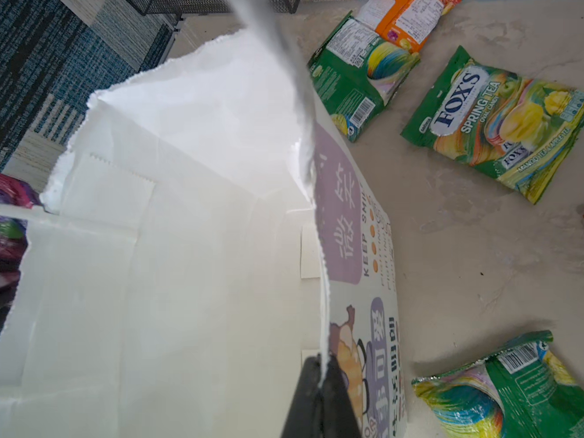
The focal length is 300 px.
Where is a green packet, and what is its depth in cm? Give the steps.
Pixel: (504, 121)
Opposite edges: (476, 169), (522, 76)
Span in pixels = √((522 − 476)² + (169 − 76)²) = 104 px
True span ≈ 11.7 cm
Distance = focal length × true span / span in pixels = 300 × 11.7 / 104 = 33.8 cm
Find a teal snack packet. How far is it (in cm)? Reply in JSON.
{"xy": [358, 66], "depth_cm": 41.8}
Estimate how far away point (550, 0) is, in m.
0.399
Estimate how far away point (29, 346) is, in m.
0.141
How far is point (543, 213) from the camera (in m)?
0.320
